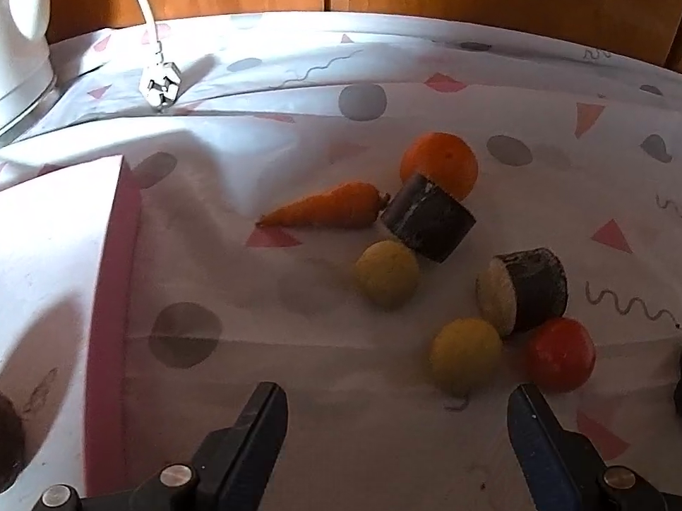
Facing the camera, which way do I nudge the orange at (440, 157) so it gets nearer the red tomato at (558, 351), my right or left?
left
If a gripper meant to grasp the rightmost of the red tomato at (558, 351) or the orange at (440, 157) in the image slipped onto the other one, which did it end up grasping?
the orange
